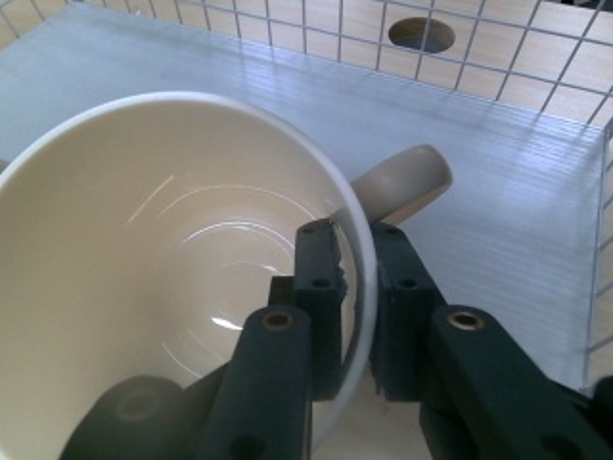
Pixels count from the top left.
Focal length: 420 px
<question>How far away from the viewer does the surface at [317, 50] sit, in inches? Roughly is fine. Format: JSON</question>
<answer>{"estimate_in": 11}</answer>
<question>Looking at this photo, would you say the surface at [242, 292] is nearer to the camera than the surface at [131, 91]? Format: JSON</question>
<answer>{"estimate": true}</answer>
<question>Guess how far the surface at [508, 294] is from the lens. [inches] Roughly is fine. Format: JSON</question>
<answer>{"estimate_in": 7}</answer>
<question>Range to the surface at [159, 317], in inches? Roughly is fine. Format: JSON</question>
<answer>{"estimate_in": 7}</answer>
<question>which of the surface at [179, 206] and the surface at [288, 334] does the camera see from farther away
Format: JSON</question>
<answer>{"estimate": "surface at [179, 206]"}</answer>
